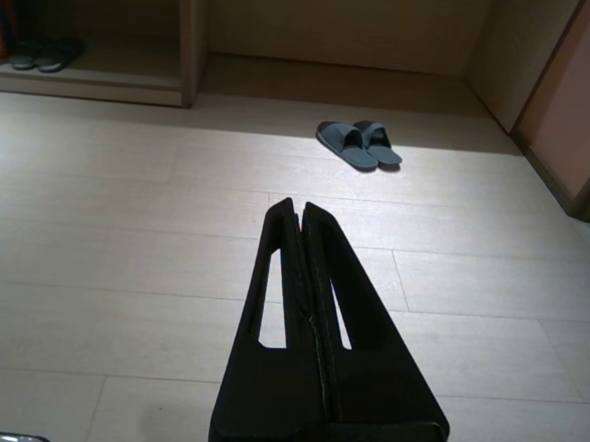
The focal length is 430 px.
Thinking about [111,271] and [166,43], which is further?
[166,43]

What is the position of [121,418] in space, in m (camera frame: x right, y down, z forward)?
(-0.291, 0.331, 0.697)

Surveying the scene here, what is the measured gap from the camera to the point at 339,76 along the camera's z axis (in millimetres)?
1897

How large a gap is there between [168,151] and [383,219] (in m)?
0.68

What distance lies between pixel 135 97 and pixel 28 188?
1.792ft

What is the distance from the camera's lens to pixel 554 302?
1.06 m

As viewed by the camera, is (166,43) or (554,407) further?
(166,43)

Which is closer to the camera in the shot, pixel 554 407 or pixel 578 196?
pixel 554 407

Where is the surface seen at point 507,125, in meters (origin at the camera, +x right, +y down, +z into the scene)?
(0.794, -0.358, 1.684)

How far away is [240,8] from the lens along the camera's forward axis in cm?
182.2

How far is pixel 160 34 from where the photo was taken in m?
1.82

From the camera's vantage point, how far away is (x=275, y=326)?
0.85 m

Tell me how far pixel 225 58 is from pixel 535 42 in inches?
46.84

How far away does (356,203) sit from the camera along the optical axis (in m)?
1.25

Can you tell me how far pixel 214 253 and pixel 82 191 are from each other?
41.8 cm

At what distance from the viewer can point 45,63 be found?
1438 mm

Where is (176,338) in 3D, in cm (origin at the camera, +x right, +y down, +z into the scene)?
(-23.2, 23.0, 83.1)

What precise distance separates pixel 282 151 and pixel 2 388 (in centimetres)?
98.0

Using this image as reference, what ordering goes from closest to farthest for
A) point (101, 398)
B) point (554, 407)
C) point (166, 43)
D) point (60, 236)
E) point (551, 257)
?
point (101, 398) < point (554, 407) < point (60, 236) < point (551, 257) < point (166, 43)

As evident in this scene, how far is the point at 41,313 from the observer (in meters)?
0.82

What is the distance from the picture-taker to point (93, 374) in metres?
0.75

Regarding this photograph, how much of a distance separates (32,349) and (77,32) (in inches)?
57.87

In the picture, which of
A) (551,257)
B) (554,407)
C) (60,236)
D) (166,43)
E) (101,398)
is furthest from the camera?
(166,43)
